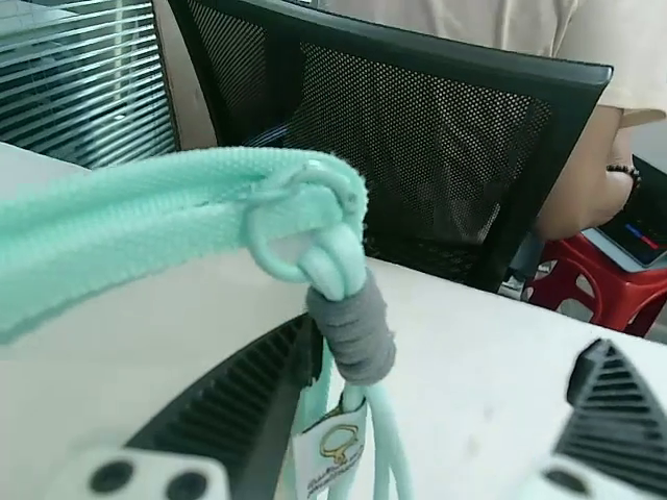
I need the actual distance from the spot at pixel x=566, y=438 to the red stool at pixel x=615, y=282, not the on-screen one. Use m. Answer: 1.210 metres.
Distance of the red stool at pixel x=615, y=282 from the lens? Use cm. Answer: 114.2 centimetres.
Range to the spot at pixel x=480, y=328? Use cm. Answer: 39.2 centimetres.
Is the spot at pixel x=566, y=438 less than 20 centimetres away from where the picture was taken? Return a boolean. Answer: True
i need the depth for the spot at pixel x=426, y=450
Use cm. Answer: 29.8 centimetres.
